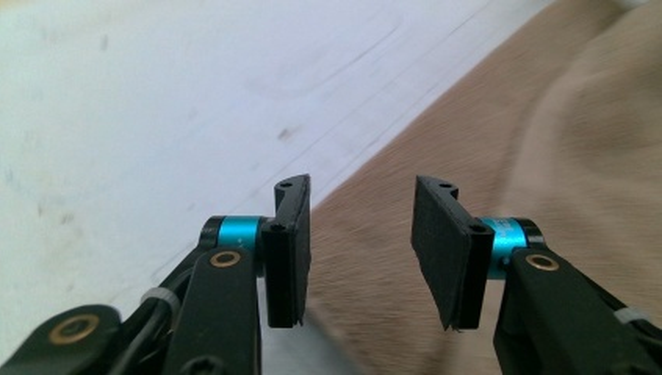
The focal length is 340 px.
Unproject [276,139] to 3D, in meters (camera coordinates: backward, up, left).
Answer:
(-0.195, 0.027, 0.031)

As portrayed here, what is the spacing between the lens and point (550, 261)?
0.070 meters

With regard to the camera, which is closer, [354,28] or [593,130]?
[593,130]

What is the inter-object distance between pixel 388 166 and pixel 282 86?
8.9 centimetres

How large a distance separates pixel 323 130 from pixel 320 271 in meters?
0.086

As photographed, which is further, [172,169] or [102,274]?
[172,169]

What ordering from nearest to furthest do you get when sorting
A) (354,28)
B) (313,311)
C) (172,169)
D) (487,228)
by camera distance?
1. (487,228)
2. (313,311)
3. (172,169)
4. (354,28)

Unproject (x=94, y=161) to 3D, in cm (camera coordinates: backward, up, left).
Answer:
(-17.8, 1.4, 12.5)

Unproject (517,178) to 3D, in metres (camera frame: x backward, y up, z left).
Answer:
(-0.190, 0.005, -0.105)

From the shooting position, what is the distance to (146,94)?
0.209 metres

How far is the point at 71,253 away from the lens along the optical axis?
0.149 m

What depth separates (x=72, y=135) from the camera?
18.7 centimetres

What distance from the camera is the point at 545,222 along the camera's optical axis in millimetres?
175

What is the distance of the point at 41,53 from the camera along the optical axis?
0.226m

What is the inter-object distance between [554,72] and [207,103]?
0.240m

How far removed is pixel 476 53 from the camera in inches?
10.15

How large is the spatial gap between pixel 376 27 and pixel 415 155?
131 millimetres

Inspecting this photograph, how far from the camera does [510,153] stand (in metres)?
0.201

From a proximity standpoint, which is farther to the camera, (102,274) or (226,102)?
(226,102)

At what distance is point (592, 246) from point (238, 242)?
0.582ft

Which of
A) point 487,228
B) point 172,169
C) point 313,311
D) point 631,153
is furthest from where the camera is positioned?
point 631,153

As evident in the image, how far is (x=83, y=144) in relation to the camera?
0.184m

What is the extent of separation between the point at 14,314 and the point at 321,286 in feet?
0.403
